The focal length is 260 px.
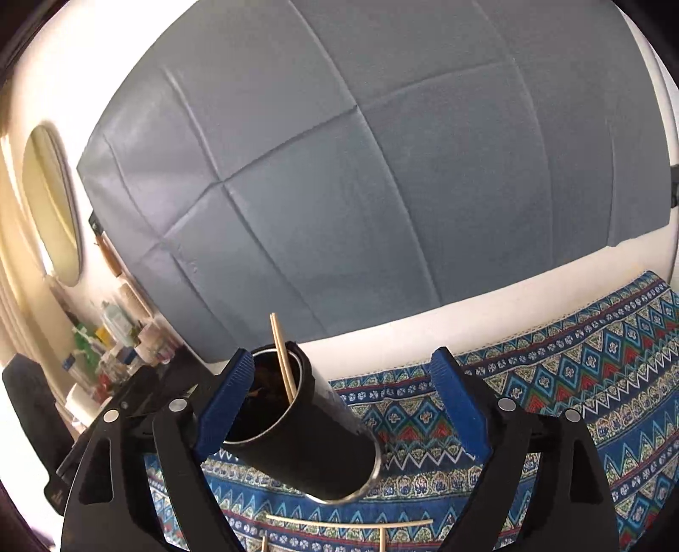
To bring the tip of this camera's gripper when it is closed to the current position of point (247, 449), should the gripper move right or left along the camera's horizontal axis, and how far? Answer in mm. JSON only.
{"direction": "left", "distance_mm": 64}

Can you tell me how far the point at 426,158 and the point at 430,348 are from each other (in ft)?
0.84

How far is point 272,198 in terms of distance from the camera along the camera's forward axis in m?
0.33

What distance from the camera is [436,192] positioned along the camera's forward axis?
0.29 meters

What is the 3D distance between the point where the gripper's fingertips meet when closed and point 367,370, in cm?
26.9

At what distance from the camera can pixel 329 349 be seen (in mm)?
457

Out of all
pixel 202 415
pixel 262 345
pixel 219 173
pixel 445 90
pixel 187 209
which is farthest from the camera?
pixel 262 345

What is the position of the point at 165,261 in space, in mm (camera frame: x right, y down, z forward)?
(-339, -43, 430)

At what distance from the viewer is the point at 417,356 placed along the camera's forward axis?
35.2cm

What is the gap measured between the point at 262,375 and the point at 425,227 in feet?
0.85

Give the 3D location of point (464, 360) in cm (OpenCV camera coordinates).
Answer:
(16.0, 9.9, 29.8)

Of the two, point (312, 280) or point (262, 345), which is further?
point (262, 345)

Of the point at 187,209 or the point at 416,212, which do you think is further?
the point at 187,209

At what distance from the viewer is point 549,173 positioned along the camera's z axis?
23.6 centimetres

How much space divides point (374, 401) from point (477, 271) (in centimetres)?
23.1

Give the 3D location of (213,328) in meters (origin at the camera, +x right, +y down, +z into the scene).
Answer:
(-0.271, 0.097, 0.513)

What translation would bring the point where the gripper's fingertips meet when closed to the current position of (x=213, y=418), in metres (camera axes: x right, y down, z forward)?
(-0.043, 0.009, -0.058)

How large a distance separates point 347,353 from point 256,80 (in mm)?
432

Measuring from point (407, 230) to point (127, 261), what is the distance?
58.9cm

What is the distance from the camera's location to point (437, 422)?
0.25 metres

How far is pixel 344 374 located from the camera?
39.1 cm

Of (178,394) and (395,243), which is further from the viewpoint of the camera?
(178,394)

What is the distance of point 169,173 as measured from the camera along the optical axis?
0.33 meters

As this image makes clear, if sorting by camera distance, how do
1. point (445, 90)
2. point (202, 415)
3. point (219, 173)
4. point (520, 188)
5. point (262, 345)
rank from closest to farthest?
point (202, 415)
point (445, 90)
point (520, 188)
point (219, 173)
point (262, 345)

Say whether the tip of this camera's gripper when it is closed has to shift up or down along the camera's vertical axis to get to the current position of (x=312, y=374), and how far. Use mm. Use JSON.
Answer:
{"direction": "down", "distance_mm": 33}

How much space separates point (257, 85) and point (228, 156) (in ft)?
0.34

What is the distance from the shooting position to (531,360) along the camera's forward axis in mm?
242
